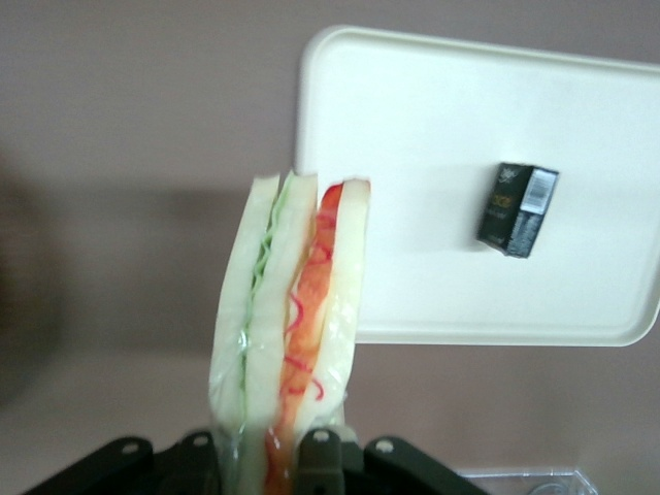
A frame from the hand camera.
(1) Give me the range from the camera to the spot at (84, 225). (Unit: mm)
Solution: It's 332 mm away.
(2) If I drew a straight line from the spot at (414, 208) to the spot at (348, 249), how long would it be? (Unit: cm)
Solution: I get 22.4 cm.
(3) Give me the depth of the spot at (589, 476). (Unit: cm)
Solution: Somewhere near 47.1 cm.
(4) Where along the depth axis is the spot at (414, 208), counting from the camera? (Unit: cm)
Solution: The depth is 35.9 cm.
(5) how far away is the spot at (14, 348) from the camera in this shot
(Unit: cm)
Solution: It's about 35.2 cm away.
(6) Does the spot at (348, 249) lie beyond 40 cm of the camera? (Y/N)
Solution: N
